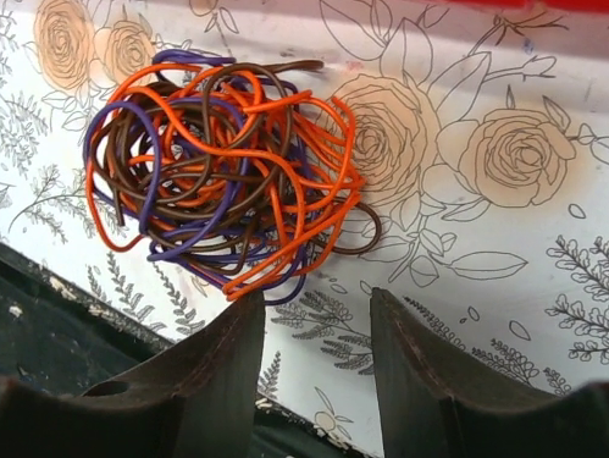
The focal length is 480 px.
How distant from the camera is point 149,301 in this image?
21.5cm

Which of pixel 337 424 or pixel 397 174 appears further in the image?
pixel 337 424

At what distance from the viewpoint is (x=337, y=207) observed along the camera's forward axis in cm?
14.1

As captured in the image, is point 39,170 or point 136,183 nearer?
point 136,183

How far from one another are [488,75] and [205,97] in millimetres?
74

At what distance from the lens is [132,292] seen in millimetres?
219

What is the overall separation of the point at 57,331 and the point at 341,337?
0.613 ft

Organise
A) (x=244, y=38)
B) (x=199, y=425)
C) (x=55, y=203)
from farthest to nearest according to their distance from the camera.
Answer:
(x=55, y=203) > (x=244, y=38) > (x=199, y=425)

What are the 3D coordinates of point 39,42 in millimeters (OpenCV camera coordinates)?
(-116, -82, 214)

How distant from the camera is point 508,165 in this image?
0.410ft

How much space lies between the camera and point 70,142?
8.61 inches

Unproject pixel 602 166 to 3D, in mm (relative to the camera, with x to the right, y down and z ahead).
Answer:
(72, -15, 113)

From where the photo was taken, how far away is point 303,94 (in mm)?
131

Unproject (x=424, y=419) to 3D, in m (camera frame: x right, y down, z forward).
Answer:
(0.018, 0.028, 0.069)

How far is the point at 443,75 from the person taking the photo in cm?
12.9

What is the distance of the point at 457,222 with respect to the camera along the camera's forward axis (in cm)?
13.5

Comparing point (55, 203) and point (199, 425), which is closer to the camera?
point (199, 425)

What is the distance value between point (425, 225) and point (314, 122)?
0.153 ft

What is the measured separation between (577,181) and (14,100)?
0.800ft

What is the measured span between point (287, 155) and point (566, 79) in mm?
77

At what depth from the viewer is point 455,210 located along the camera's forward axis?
135 mm

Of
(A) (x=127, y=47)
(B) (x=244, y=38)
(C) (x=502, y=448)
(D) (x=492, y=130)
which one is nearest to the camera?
(C) (x=502, y=448)

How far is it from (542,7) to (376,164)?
58 millimetres
